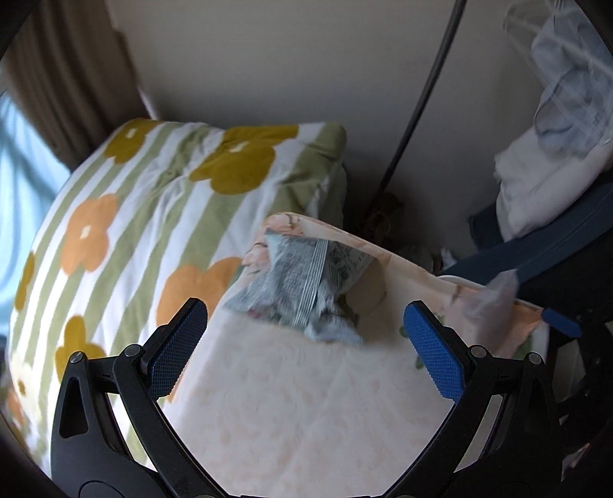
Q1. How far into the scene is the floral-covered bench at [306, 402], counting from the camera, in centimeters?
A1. 18.7 cm

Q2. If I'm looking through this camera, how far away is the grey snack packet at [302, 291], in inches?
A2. 6.7 in

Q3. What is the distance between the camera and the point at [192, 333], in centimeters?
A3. 9.1 cm

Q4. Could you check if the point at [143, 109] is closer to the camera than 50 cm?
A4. No

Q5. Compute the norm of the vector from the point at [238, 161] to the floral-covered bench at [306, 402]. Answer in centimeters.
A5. 47.1 cm

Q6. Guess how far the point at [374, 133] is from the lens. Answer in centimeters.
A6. 63.7 cm

